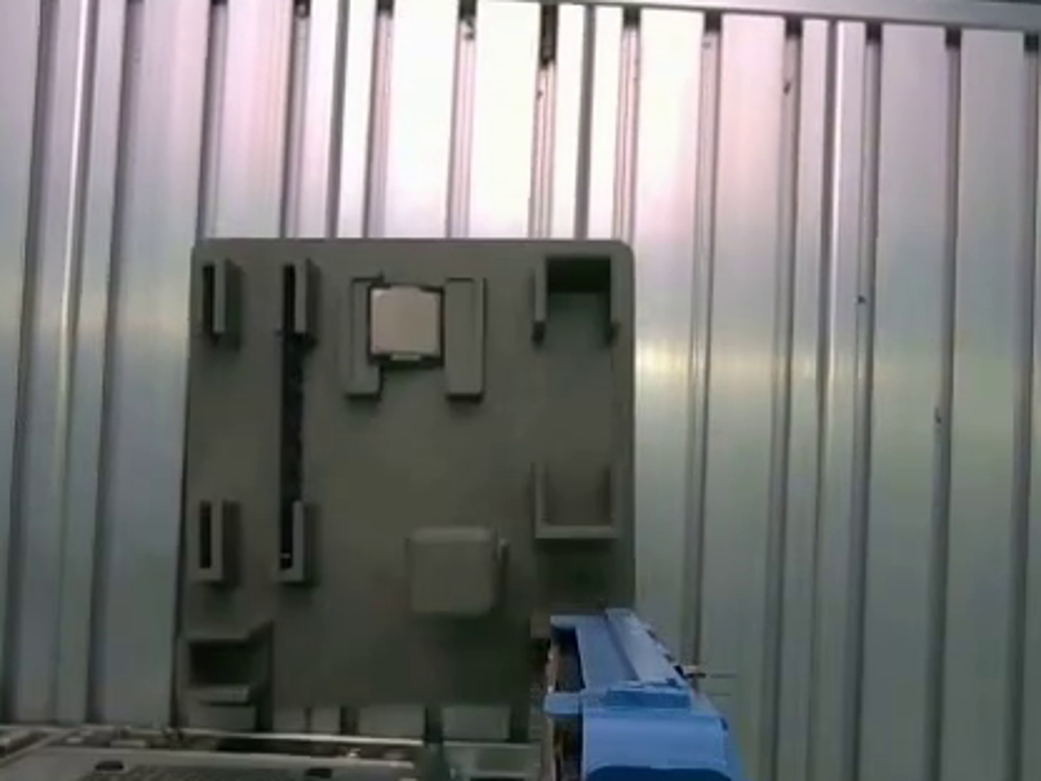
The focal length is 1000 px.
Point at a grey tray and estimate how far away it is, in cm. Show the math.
Position in the image: (409, 481)
Edges: (403, 731), (408, 241)
Apparent size = sqrt((408 - 403)^2 + (731 - 241)^2) = 490 px
Actual size: about 23.0 cm
Depth = focal length * actual size / apparent size = 1000 * 23.0 / 490 = 46.9 cm
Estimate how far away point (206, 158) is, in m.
0.474
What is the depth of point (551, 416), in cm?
46.6
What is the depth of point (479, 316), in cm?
45.9
